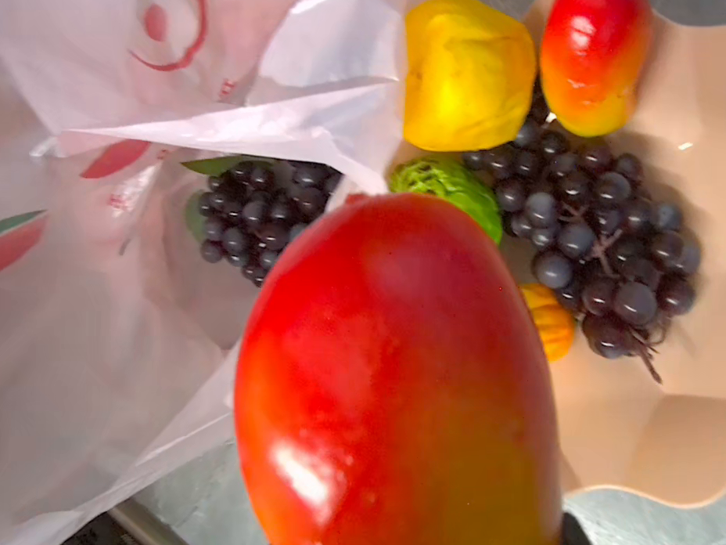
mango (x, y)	column 401, row 435
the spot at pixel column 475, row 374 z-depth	2.8 inches.
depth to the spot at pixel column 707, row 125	9.4 inches.
